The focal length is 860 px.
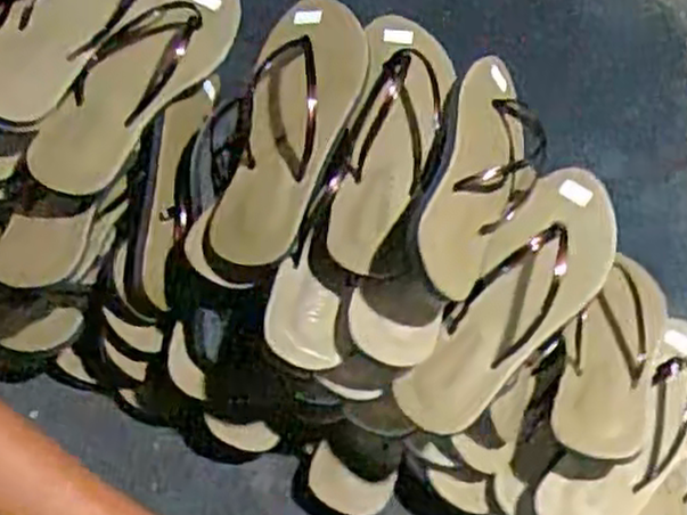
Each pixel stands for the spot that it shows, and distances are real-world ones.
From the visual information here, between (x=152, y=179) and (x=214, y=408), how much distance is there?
20.2 centimetres

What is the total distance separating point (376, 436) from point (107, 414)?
245mm

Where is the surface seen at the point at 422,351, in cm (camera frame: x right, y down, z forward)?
(5.9, 7.0, 65.1)

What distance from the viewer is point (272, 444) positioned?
2.444 ft

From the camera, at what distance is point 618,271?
759 mm

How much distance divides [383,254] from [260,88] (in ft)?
0.60

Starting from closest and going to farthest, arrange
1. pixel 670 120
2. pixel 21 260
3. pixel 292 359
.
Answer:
pixel 292 359 < pixel 21 260 < pixel 670 120

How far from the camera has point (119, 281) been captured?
2.411 feet

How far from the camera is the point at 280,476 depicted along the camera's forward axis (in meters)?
0.75

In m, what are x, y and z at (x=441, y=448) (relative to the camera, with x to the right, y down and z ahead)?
(0.081, 0.158, 0.718)

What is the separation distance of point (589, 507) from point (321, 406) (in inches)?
9.06

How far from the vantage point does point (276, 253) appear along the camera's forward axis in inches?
26.19

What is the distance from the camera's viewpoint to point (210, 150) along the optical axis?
2.295 feet

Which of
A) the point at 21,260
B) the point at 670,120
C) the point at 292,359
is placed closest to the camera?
the point at 292,359

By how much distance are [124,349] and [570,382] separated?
15.16 inches

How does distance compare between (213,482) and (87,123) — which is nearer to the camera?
(87,123)

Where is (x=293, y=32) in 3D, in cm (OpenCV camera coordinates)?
(-4.2, -19.0, 72.6)

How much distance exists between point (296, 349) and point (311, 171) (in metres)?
0.14

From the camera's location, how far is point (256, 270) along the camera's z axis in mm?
667

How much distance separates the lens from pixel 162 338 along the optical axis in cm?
73.2

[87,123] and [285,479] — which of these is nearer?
[87,123]

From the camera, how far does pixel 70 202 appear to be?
26.56 inches

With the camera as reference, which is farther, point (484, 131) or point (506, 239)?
point (484, 131)
